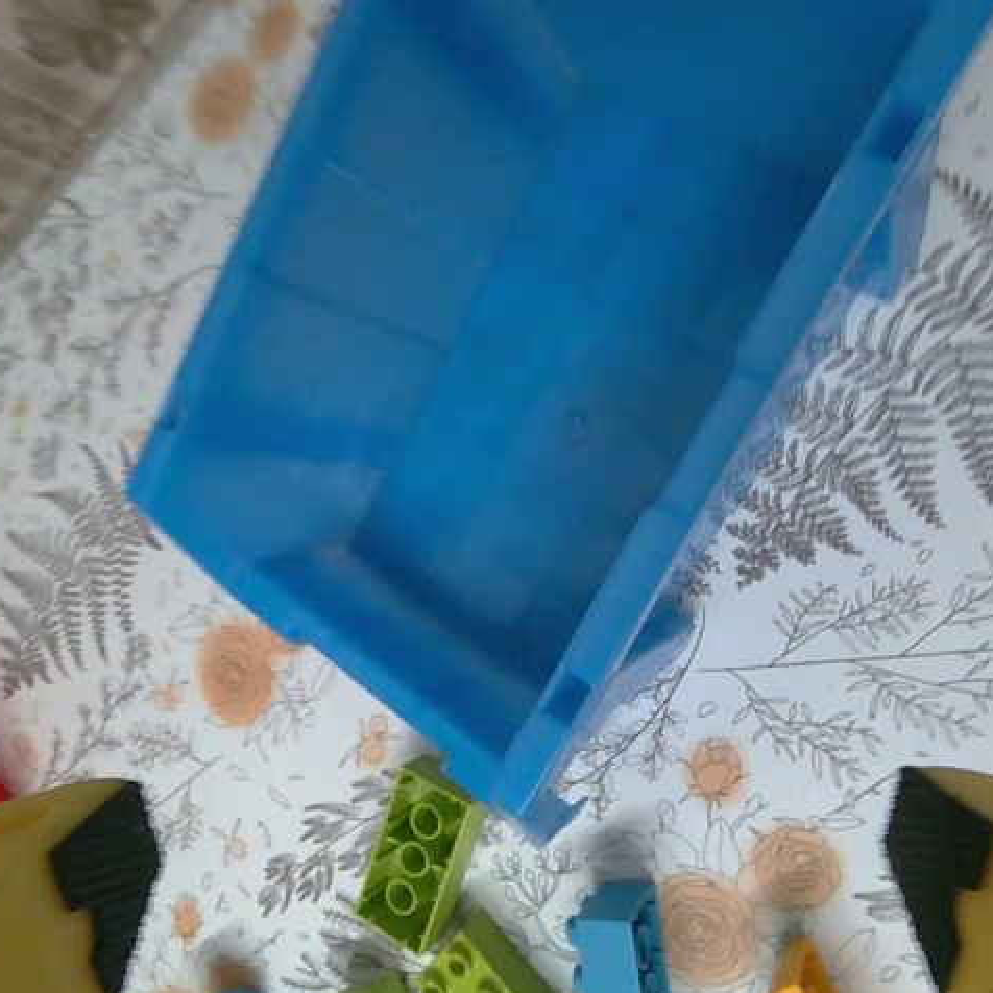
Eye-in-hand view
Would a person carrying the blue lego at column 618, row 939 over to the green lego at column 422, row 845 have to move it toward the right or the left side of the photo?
left
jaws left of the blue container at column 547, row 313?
yes
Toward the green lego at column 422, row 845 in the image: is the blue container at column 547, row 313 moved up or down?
down
